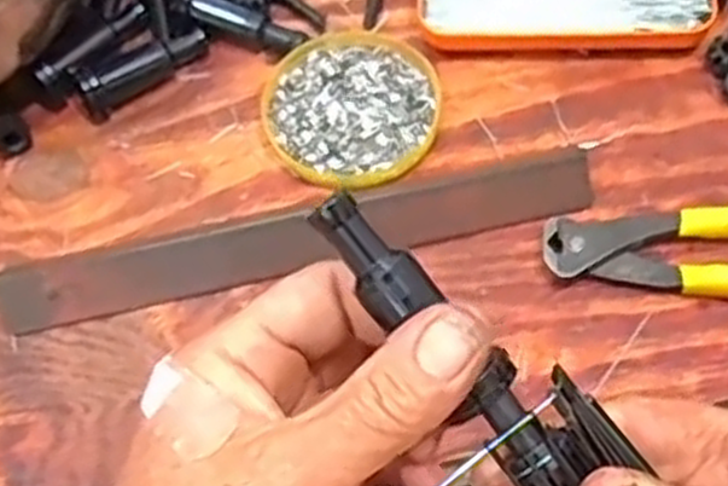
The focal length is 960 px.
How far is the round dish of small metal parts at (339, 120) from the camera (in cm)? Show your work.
Edges: (260, 110), (440, 110)
True span ≈ 8.7 cm
Span in pixels = 440 − 260 = 180 px
Depth = focal length × true span / span in pixels = 960 × 8.7 / 180 = 46.4 cm
